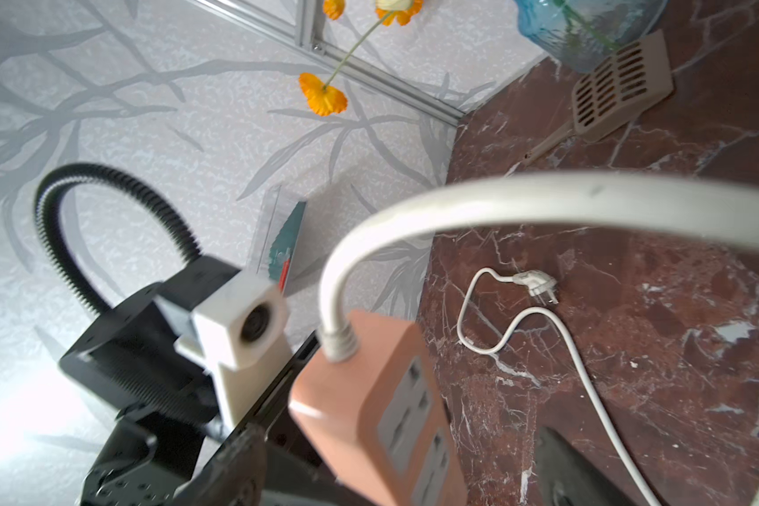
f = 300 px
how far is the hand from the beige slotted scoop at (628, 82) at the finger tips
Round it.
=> 0.43 metres.
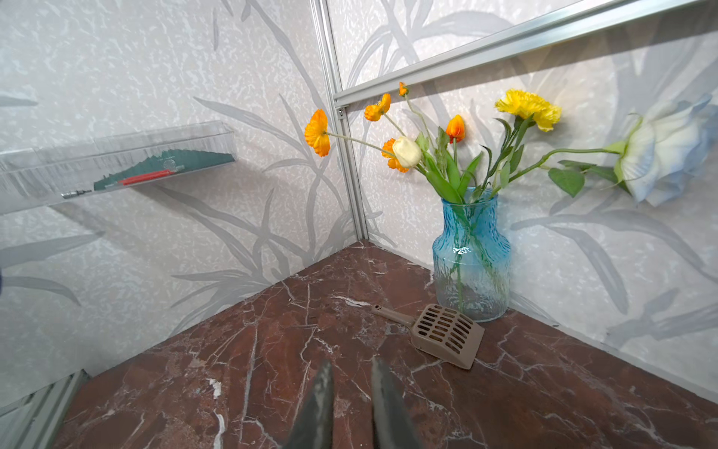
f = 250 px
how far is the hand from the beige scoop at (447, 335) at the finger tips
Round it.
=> 0.35 metres.
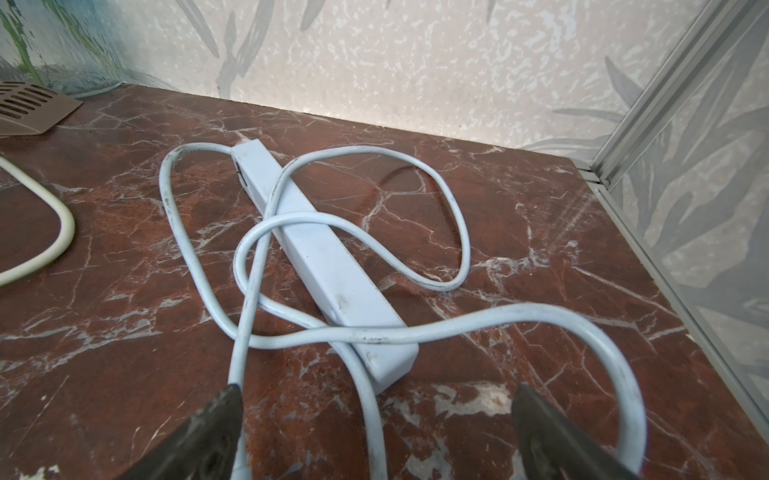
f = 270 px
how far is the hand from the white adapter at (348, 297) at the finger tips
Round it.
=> 0.07 metres.
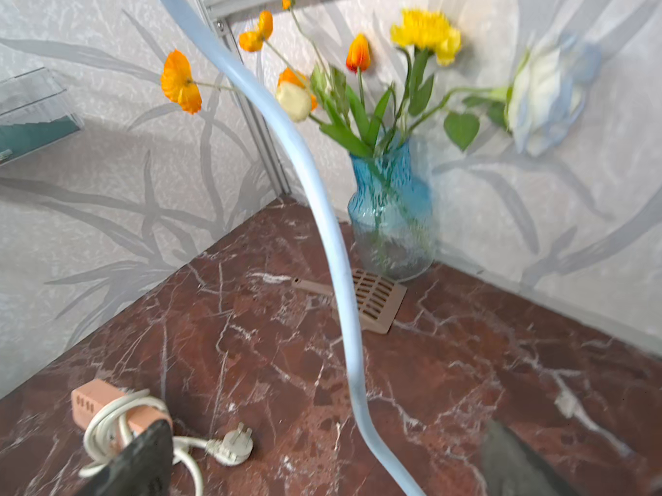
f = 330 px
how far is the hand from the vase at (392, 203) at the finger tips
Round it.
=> 0.39 metres.
